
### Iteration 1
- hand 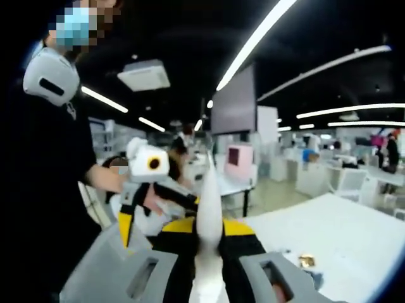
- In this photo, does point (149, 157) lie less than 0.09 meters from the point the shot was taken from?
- no
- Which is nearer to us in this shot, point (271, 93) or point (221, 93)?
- Looks like point (221, 93).
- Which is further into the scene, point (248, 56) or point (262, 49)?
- Point (248, 56) is farther.
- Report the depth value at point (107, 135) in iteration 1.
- It's 4.05 meters away.

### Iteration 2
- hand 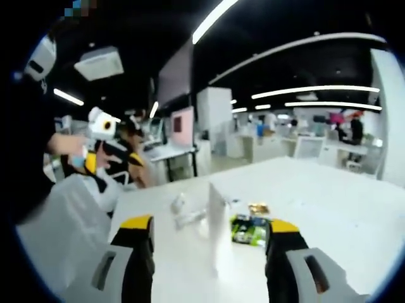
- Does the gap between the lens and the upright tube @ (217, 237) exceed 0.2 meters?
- no
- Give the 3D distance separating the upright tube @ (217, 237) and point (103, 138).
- I'd say 0.35 meters.
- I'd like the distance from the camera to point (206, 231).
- Depth: 0.31 meters.

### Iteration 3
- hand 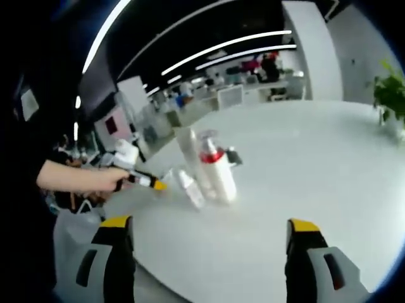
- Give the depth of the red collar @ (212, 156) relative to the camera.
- Roughly 0.24 meters from the viewpoint.

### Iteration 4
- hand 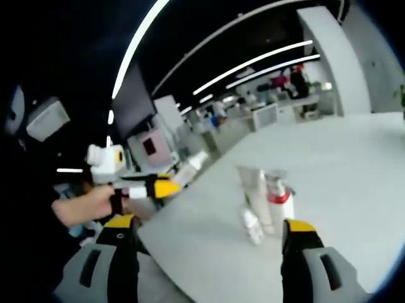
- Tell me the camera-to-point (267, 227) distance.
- 0.27 meters, roughly.
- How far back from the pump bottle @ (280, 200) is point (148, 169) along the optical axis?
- Point (148, 169) is 0.71 meters farther back.
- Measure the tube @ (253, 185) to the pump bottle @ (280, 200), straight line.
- Close to 0.06 meters.
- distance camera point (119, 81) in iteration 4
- 1.80 meters, roughly.
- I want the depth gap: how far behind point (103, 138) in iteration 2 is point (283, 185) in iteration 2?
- Just about 0.26 meters.
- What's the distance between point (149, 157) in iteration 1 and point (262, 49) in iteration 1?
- Best guess: 2.67 meters.
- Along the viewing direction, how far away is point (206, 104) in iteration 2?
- The depth is 4.34 meters.
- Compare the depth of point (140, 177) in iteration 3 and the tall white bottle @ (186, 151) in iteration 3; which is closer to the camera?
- That would be the tall white bottle @ (186, 151) in iteration 3.
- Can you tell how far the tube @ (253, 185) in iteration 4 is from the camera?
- Its depth is about 0.24 meters.
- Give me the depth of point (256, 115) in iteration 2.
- Somewhere near 5.07 meters.
